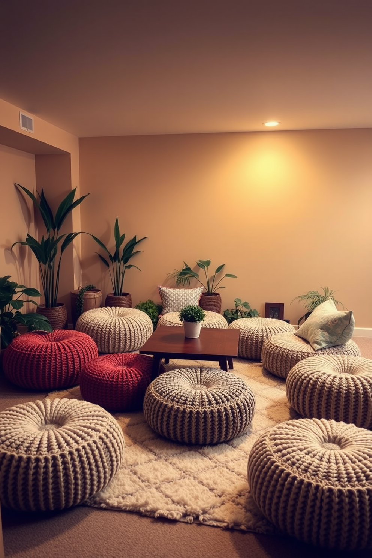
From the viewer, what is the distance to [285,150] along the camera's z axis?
14.9 feet

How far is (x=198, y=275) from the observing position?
483cm

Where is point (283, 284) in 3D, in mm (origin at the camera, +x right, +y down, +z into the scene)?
(1093, 65, 4738)

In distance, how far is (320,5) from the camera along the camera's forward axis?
1.89 metres

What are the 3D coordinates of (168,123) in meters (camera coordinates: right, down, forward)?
(-0.17, -1.53, 4.17)

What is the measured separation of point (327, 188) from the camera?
4.53 metres

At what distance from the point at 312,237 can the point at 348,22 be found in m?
2.75

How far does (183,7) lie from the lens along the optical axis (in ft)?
6.30

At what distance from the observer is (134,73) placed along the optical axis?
109 inches

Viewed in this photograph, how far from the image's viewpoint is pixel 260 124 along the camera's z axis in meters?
4.21

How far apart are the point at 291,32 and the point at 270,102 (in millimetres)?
1290

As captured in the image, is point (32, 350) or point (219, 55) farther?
point (32, 350)

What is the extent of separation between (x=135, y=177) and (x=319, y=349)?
2.83 meters

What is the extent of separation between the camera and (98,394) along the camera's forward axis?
2.67 m

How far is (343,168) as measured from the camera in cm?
446

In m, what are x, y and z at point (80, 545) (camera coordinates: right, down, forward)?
(-0.42, 1.05, 1.66)

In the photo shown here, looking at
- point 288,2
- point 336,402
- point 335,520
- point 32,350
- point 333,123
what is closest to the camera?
point 335,520

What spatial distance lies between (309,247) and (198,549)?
3559 mm

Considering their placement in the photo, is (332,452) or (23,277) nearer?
(332,452)

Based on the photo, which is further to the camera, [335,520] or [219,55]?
[219,55]

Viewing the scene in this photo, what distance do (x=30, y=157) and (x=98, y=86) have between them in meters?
1.91

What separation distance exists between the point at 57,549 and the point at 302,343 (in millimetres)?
2289

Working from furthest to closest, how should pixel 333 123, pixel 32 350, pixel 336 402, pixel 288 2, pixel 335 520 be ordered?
pixel 333 123 > pixel 32 350 > pixel 336 402 > pixel 288 2 > pixel 335 520
